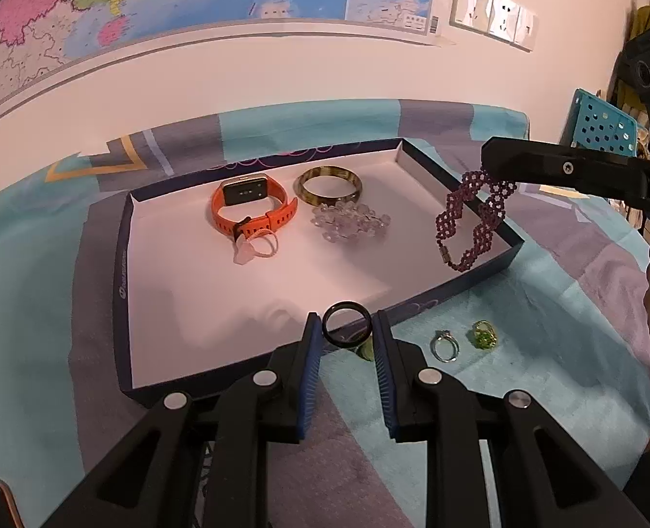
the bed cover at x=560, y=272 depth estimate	23 cm
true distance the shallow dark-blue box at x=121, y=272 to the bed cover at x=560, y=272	37 cm
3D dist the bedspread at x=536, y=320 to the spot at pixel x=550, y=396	7 cm
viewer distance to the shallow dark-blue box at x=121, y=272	17 cm
